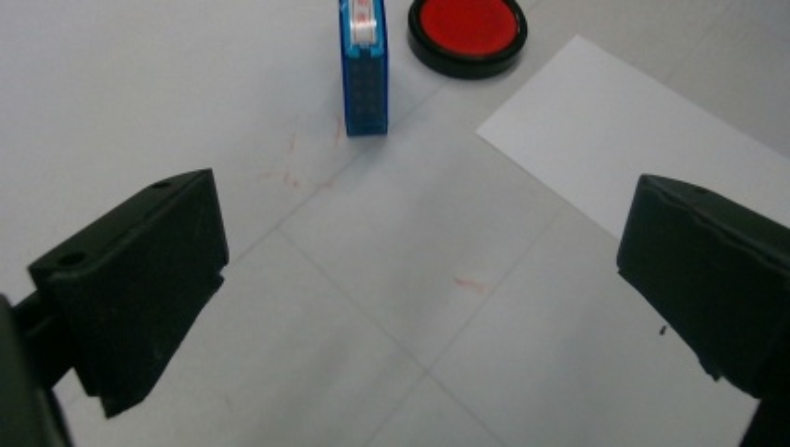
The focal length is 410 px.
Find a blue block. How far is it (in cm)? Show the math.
Position in the image: (364, 71)
Edge pixels: (343, 68), (388, 66)
Apparent size = √((388 − 343)² + (68 − 66)²) = 45 px
Real size ≈ 2.0 cm
Distance from the camera = focal length × real size ÷ apparent size = 410 × 2.0 ÷ 45 = 18.2 cm
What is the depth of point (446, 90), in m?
0.223
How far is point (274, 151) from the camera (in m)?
0.202
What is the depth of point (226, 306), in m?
0.169
